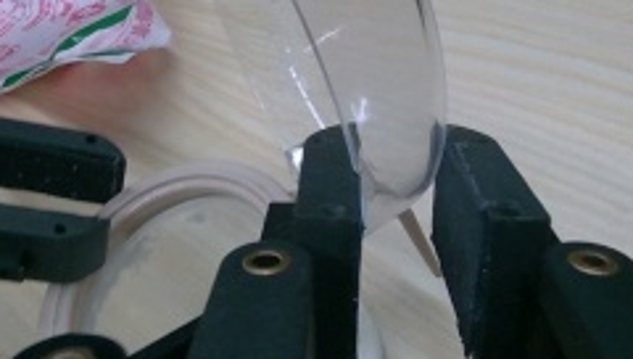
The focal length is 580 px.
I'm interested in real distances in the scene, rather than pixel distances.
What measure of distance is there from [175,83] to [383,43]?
0.275 m

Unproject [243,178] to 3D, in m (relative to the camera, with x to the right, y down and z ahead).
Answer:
(-0.020, -0.001, 0.166)

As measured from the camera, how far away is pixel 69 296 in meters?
0.164

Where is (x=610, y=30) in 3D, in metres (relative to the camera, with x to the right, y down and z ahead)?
(0.143, -0.072, 0.267)

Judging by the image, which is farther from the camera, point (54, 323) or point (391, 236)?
point (391, 236)

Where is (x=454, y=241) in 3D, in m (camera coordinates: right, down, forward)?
(0.021, 0.009, 0.088)

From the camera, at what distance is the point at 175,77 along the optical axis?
343mm

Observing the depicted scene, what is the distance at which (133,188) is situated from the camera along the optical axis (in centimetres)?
17.6

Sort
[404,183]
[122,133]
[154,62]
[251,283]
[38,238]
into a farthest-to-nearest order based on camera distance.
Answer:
[154,62] > [122,133] > [38,238] > [404,183] > [251,283]

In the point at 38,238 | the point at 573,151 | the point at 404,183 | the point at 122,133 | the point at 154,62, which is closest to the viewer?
the point at 404,183

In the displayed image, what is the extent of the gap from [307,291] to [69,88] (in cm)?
34.7

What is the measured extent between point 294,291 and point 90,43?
0.868ft

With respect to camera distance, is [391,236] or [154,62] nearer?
[391,236]

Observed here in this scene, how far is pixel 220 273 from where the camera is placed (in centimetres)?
6.9

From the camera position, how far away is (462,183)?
0.086m

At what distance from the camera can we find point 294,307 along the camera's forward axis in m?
0.063

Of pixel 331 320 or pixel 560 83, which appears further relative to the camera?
pixel 560 83

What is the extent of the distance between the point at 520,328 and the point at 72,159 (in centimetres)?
13.7

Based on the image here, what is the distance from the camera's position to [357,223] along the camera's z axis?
0.076m

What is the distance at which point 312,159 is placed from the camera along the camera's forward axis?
9.4 cm

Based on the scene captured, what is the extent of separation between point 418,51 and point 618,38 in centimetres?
22.4

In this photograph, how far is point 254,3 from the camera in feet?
0.541
